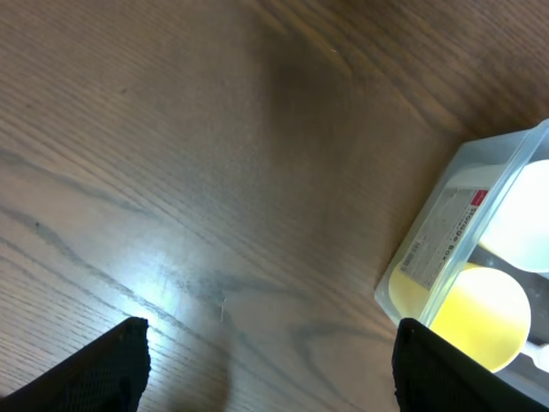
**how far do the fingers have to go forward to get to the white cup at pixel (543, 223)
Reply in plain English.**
In the gripper's forward direction, the gap from the tips to the white cup at pixel (543, 223) measures 14.4 cm.

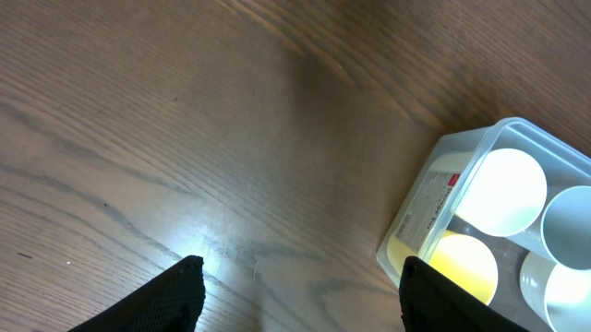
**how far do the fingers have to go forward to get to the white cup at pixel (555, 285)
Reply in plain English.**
In the gripper's forward direction, the gap from the tips to the white cup at pixel (555, 285) measures 16.0 cm.

